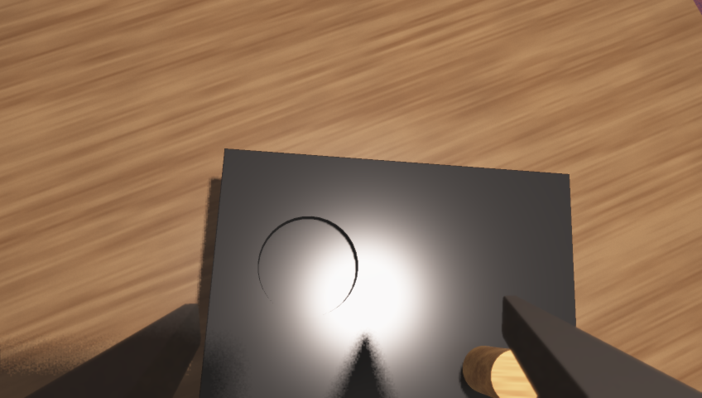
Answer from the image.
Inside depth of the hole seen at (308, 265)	0.8 cm
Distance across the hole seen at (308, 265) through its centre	4.6 cm
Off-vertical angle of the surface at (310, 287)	90°
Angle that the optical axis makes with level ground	76°
